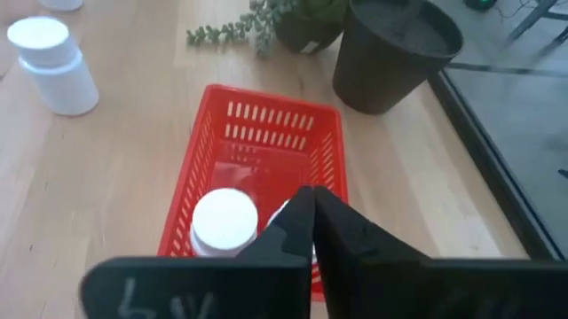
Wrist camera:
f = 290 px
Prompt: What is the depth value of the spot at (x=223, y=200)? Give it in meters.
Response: Looks like 0.163 m.

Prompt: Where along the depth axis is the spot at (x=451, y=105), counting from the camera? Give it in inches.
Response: I'd estimate 14.4 in.

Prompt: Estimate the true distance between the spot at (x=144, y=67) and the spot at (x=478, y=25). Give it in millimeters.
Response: I'd say 3162 mm.

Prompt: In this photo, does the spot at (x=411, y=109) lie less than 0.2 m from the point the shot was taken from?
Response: no

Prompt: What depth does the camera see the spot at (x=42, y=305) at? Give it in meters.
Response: Maybe 0.176 m.

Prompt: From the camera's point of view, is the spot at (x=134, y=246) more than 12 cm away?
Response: yes

